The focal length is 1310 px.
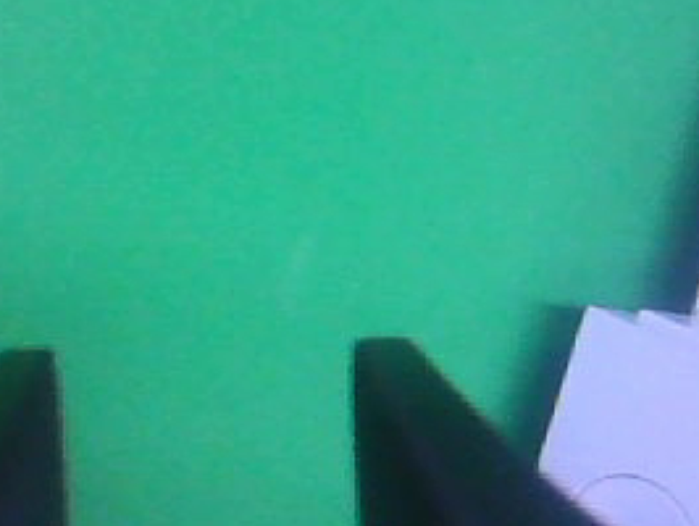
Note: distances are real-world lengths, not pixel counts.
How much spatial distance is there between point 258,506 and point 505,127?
0.315 feet

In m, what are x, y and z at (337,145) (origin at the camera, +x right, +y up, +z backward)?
(-0.002, 0.023, -0.264)

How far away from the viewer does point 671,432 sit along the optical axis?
0.279 meters

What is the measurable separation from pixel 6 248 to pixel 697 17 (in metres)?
0.177

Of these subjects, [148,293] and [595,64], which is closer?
[148,293]

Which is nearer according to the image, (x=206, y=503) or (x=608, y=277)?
(x=206, y=503)

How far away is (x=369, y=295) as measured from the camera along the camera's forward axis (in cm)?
28.2

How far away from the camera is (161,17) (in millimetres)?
230

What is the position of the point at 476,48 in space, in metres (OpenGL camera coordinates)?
(0.027, 0.045, -0.279)

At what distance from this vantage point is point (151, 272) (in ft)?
0.807

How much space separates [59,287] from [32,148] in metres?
0.027

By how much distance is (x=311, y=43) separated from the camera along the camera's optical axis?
252mm

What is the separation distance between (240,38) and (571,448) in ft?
0.385

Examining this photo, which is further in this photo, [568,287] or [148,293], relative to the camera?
[568,287]

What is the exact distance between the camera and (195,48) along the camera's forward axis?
0.776 feet

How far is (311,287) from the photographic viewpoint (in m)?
0.271

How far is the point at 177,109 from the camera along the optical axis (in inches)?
9.38

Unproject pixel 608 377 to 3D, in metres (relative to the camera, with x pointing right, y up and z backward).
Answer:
(0.054, -0.023, -0.292)

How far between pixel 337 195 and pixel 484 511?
172 mm

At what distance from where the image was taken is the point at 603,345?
0.295 meters

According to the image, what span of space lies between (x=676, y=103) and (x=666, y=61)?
12 millimetres
